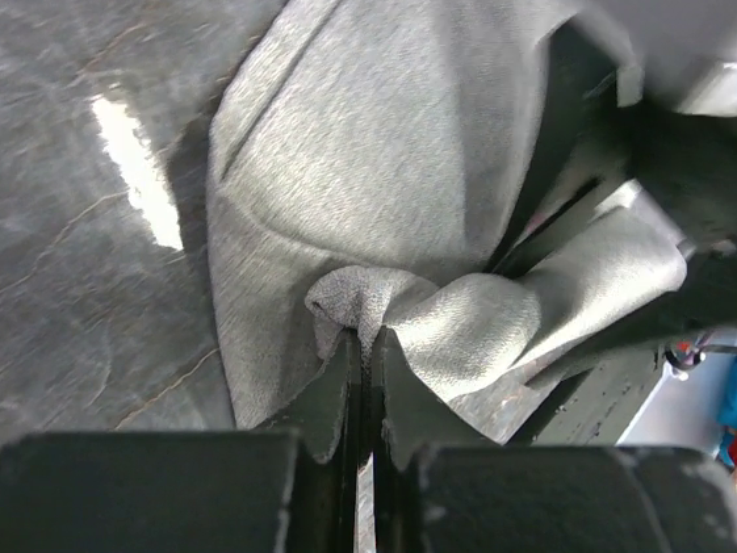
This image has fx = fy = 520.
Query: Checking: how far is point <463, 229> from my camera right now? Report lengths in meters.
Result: 0.210
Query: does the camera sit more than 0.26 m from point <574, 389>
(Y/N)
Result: Y
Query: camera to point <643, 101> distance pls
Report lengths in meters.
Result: 0.147
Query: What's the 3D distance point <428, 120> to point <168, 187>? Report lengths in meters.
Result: 0.094
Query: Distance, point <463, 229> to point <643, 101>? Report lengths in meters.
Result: 0.081
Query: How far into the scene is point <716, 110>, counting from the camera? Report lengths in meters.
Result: 0.112
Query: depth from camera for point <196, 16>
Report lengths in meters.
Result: 0.119
